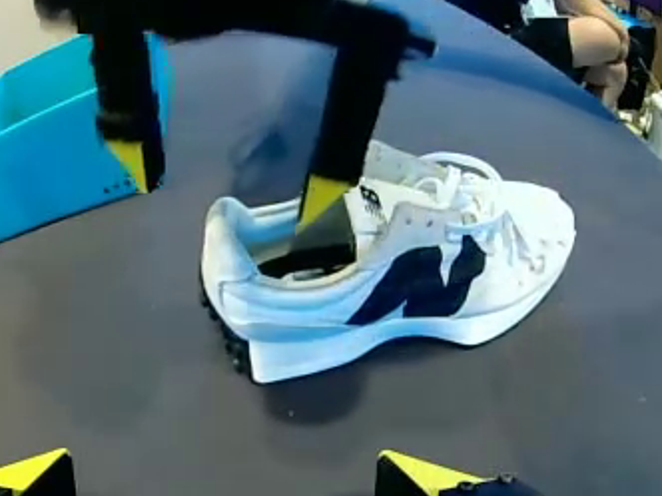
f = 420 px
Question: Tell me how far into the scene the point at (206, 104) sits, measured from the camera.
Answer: 58.1 cm

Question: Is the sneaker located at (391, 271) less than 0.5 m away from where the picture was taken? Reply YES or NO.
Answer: YES

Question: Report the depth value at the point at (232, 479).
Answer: 23.4 cm

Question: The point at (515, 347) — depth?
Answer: 28.7 cm

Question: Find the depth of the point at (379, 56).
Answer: 14.5 cm

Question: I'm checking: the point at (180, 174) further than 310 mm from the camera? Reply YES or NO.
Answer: YES

